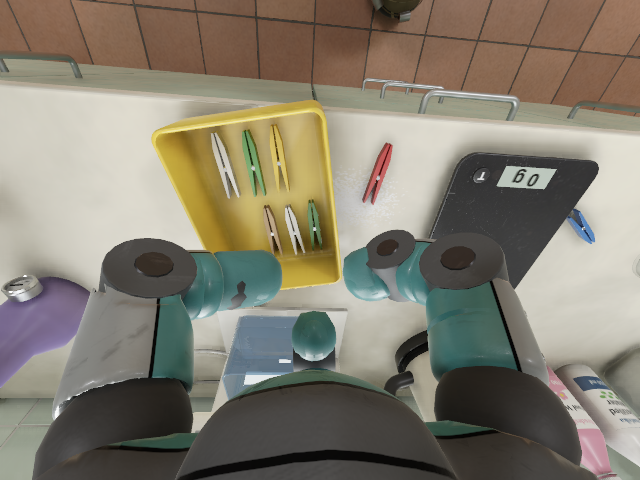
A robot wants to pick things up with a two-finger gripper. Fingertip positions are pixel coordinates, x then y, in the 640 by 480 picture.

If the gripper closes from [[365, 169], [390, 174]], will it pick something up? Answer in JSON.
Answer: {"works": true}

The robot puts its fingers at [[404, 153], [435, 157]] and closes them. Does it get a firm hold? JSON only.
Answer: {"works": false, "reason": "misses"}

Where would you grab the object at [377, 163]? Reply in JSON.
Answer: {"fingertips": [[362, 171], [391, 177]]}

